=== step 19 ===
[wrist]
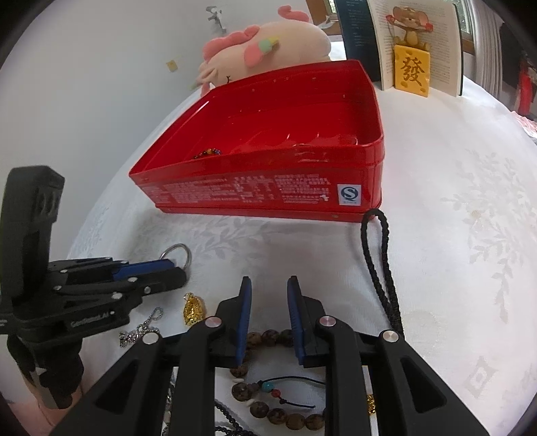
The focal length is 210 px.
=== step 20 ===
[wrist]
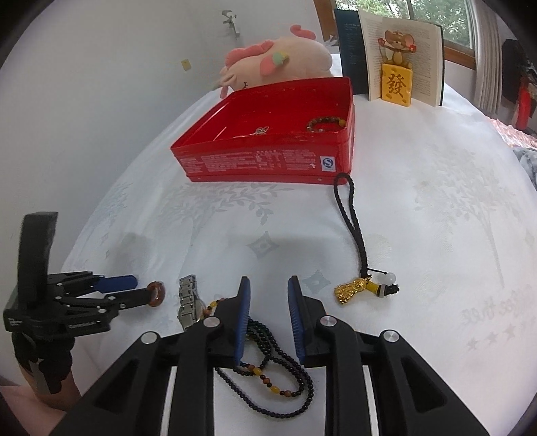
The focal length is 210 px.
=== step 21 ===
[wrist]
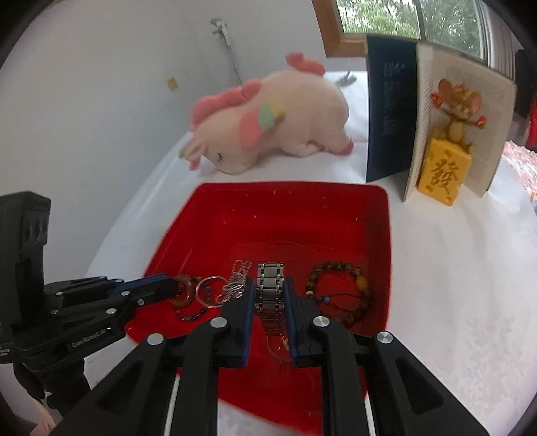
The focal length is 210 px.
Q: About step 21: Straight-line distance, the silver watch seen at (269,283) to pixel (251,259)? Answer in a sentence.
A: I get 0.151 m.
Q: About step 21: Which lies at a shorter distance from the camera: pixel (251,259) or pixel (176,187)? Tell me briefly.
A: Closer: pixel (251,259)
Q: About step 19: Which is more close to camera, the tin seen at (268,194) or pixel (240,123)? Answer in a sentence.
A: The tin seen at (268,194) is closer.
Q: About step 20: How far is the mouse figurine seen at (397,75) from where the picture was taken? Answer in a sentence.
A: The depth is 0.293 m.
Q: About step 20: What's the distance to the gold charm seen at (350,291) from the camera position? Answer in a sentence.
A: The depth is 0.146 m.
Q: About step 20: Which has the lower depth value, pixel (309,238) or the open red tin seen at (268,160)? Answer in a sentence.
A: Pixel (309,238) sits closer.
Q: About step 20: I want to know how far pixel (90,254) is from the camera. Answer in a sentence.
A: The camera is 0.306 m from pixel (90,254).
